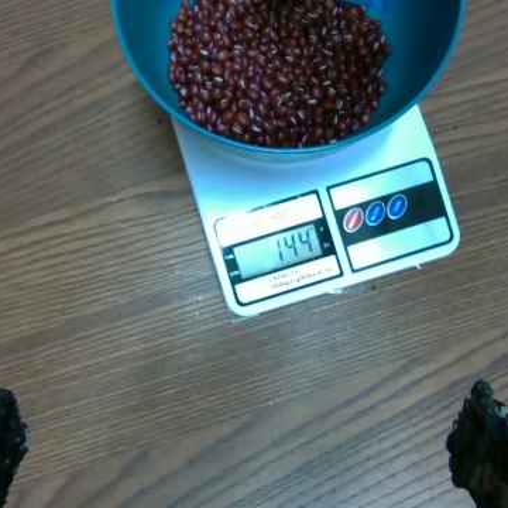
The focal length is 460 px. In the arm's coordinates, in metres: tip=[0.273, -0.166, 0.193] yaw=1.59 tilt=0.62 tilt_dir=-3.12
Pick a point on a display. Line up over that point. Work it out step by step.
Display: at (288, 247)
Going straight down, the gripper lands at: (245, 358)
Error right in the image ~ 0.026 m
Error up in the image ~ 0.069 m
Image right, in the arm's axes = (cos(yaw), sin(yaw)) = (cos(1.59), sin(1.59)) = (-0.019, 1.000)
Image up, in the arm's axes = (-sin(yaw), cos(yaw)) = (-1.000, -0.019)
Move = error right * image right + error up * image up = 0.026 * (-0.019, 1.000) + 0.069 * (-1.000, -0.019) = (-0.069, 0.025) m
Target = tip + move = (0.273, -0.166) + (-0.069, 0.025) = (0.204, -0.141) m
Length of the move = sqrt((-0.069)**2 + 0.025**2) = 0.073 m
Lined up before the move (within 0.02 m)? 0.073 >= 0.02, so no
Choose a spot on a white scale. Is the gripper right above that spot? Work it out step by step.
White scale: at (322, 223)
Going straight down, the gripper lands at: (245, 358)
Error right in the image ~ 0.047 m
Error up in the image ~ 0.083 m
Image right, in the arm's axes = (cos(yaw), sin(yaw)) = (cos(1.59), sin(1.59)) = (-0.019, 1.000)
Image up, in the arm's axes = (-sin(yaw), cos(yaw)) = (-1.000, -0.019)
Move = error right * image right + error up * image up = 0.047 * (-0.019, 1.000) + 0.083 * (-1.000, -0.019) = (-0.084, 0.045) m
Target = tip + move = (0.273, -0.166) + (-0.084, 0.045) = (0.189, -0.121) m
Length of the move = sqrt((-0.084)**2 + 0.045**2) = 0.095 m
Lined up (within 0.02 m)? 0.095 >= 0.02, so no
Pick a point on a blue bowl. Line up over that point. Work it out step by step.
Blue bowl: at (422, 21)
Going straight down, the gripper lands at: (245, 358)
Error right in the image ~ 0.090 m
Error up in the image ~ 0.175 m
Image right, in the arm's axes = (cos(yaw), sin(yaw)) = (cos(1.59), sin(1.59)) = (-0.019, 1.000)
Image up, in the arm's axes = (-sin(yaw), cos(yaw)) = (-1.000, -0.019)
Move = error right * image right + error up * image up = 0.090 * (-0.019, 1.000) + 0.175 * (-1.000, -0.019) = (-0.177, 0.087) m
Target = tip + move = (0.273, -0.166) + (-0.177, 0.087) = (0.096, -0.079) m
Length of the move = sqrt((-0.177)**2 + 0.087**2) = 0.197 m
Lined up before the move (within 0.02 m)? 0.197 >= 0.02, so no
